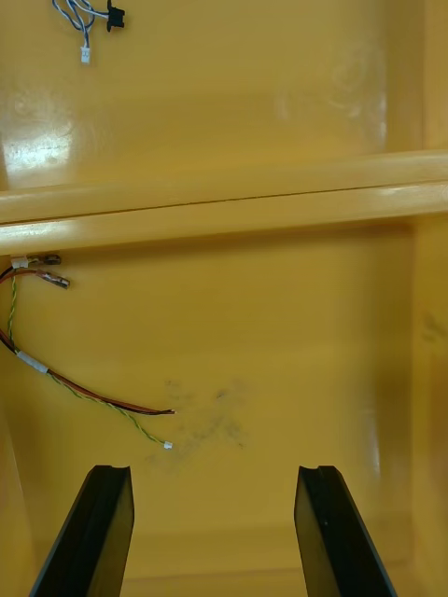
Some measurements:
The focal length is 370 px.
1. how far behind pixel x=206, y=207, depth-wise, is pixel x=371, y=374? Report lengths in centimetres. Roughly is fine. Format: JSON
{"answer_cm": 8}
2. Estimate how far from the lens pixel x=222, y=67 is. Report lengths in centimetres. Roughly is fine. Format: JSON
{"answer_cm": 22}
3. Next, the distance between pixel x=213, y=247 and pixel x=371, y=374. Report lengths in centimetres. Roughly is fine. Format: JSON
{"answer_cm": 14}
4. Pixel x=209, y=549 from pixel x=222, y=67, distance? Report lengths in centimetres. Roughly is fine. Format: JSON
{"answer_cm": 35}
